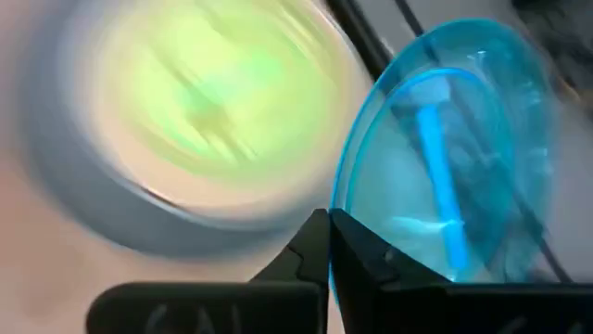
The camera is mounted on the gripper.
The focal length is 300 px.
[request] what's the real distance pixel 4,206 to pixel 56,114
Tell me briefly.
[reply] approx 6.8 centimetres
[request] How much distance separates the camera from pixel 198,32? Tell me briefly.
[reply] It's 22.0 centimetres away.
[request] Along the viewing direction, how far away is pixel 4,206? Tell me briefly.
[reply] About 19.5 centimetres from the camera.
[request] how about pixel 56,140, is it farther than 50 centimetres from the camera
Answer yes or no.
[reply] no
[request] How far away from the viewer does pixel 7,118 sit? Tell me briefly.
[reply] The camera is 19.5 centimetres from pixel 7,118.
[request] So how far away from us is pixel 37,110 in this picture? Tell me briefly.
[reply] Depth: 20.2 centimetres.
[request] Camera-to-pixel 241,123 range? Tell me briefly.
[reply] Approximately 21.2 centimetres.
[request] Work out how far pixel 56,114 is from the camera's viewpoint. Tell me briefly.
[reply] Estimated at 20.6 centimetres.
